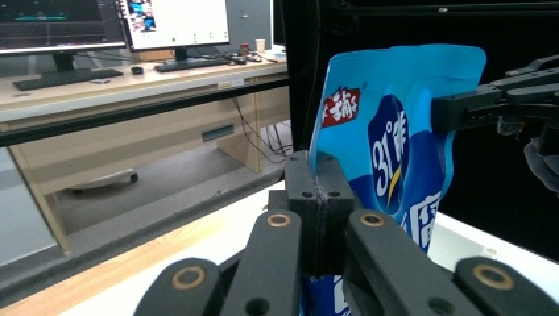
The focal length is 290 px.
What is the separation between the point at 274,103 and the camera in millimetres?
1878

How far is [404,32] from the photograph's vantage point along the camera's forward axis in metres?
1.269

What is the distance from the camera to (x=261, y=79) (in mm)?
1723

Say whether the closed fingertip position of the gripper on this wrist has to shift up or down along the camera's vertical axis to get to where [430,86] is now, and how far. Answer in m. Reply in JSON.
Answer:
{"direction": "up", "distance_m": 0.047}

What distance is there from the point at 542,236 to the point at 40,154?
208.1 centimetres

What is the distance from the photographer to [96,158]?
1346mm

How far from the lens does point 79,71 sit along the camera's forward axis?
4.940 feet

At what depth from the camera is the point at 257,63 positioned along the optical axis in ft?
5.679

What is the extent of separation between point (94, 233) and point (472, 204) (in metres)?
1.860

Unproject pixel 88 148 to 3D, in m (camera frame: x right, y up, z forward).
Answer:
(-0.880, 0.047, 1.309)

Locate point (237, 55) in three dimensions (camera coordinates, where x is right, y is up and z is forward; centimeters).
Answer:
(-27.7, 67.7, 188.7)

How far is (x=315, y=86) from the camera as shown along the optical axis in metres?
1.561

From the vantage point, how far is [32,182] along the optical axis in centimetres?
119.8

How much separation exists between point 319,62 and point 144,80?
887 millimetres

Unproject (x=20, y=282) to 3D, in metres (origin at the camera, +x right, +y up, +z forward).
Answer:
(-1.117, -0.535, 1.226)

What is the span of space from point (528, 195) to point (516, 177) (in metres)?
0.083

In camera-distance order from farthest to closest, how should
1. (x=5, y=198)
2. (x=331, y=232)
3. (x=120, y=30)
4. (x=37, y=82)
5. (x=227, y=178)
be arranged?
(x=227, y=178) > (x=120, y=30) > (x=37, y=82) > (x=5, y=198) > (x=331, y=232)

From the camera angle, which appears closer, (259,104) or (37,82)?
(37,82)

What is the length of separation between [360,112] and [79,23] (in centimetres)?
176.7

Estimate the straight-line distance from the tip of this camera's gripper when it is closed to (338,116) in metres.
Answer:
0.024

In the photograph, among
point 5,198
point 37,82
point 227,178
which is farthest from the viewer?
point 227,178

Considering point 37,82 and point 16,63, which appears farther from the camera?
point 16,63

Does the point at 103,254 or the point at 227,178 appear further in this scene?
the point at 227,178

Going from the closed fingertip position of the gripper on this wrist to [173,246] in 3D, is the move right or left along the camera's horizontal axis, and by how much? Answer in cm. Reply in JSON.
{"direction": "left", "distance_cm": 22.6}

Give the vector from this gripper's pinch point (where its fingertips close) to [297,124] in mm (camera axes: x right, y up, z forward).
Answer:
(91, 199, 1558)

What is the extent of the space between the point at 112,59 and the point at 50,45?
488 mm

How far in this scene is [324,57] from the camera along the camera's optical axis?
5.015ft
